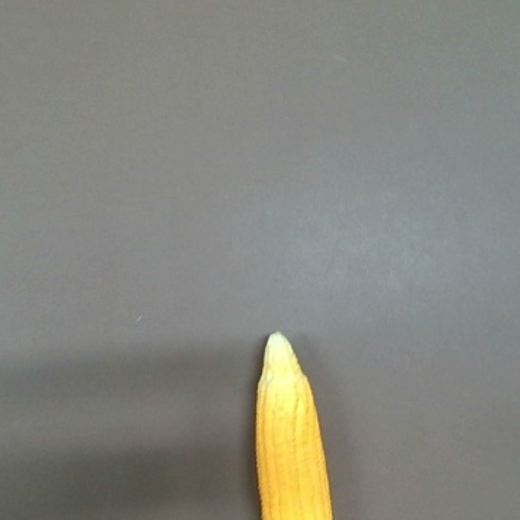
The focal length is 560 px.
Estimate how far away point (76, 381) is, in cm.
40.8
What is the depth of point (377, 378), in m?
0.404
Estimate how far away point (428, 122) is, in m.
0.385
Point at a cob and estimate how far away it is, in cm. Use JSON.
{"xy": [293, 480], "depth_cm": 36.7}
